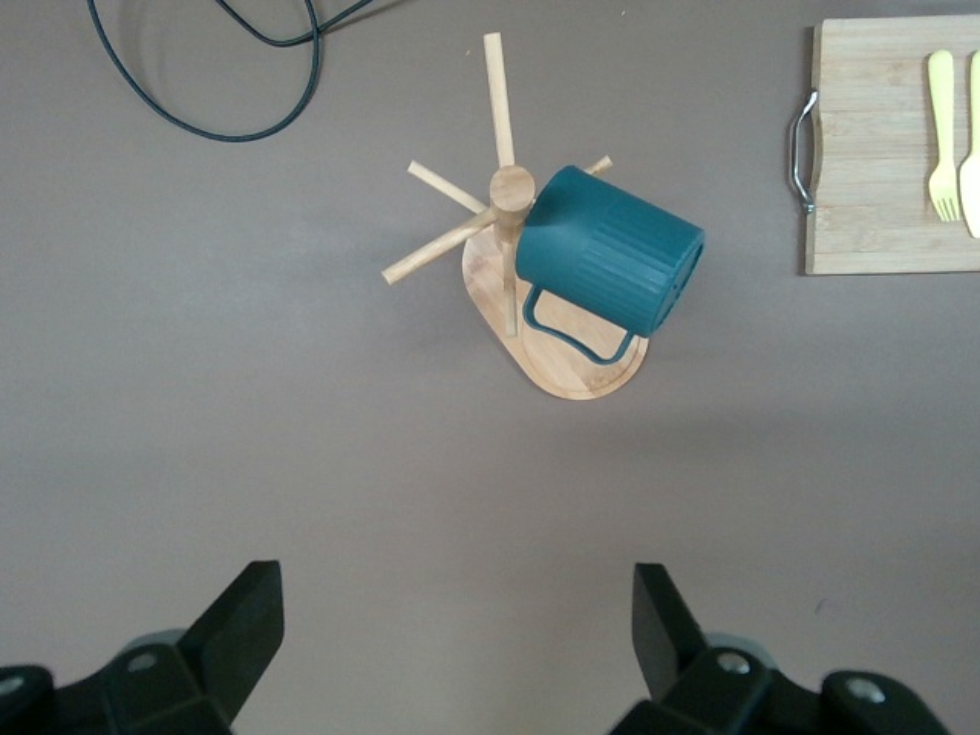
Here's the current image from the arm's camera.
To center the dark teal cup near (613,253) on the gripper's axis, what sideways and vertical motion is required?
right 8.0 centimeters, up 11.6 centimeters
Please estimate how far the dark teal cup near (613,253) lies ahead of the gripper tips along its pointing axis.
19.6 centimeters
